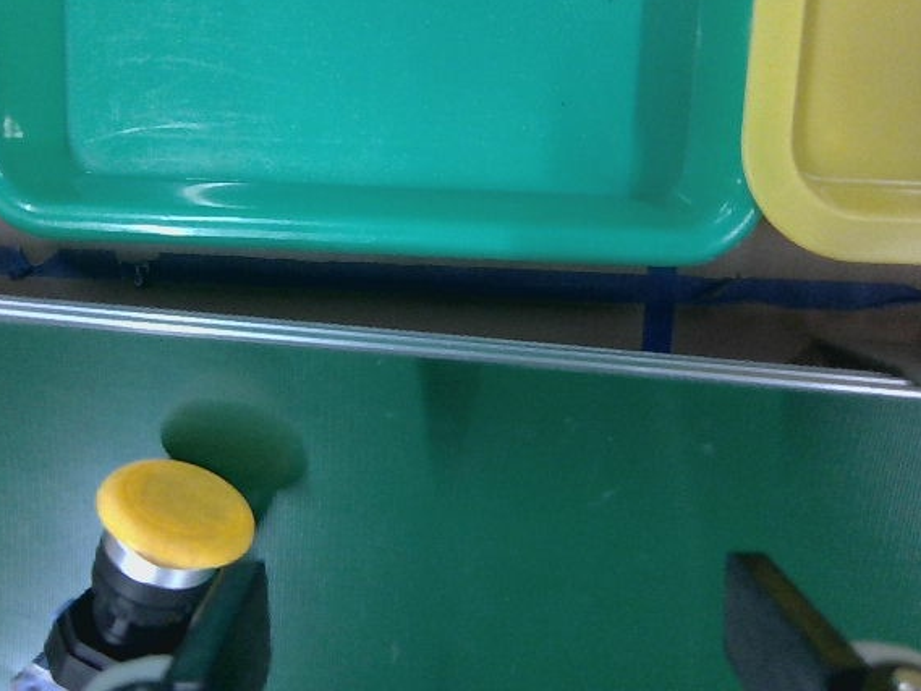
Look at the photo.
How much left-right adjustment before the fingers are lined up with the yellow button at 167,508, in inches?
3.2 inches to the left

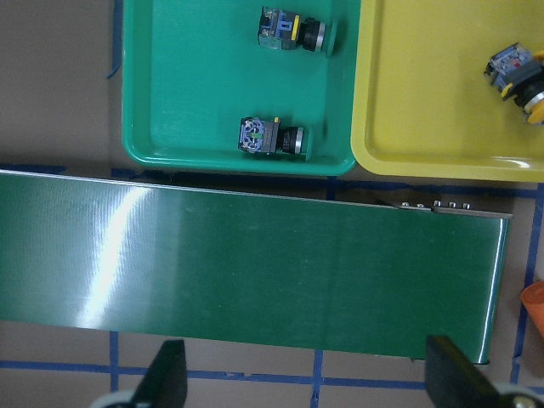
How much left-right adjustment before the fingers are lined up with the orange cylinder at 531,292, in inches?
11.3 inches to the right

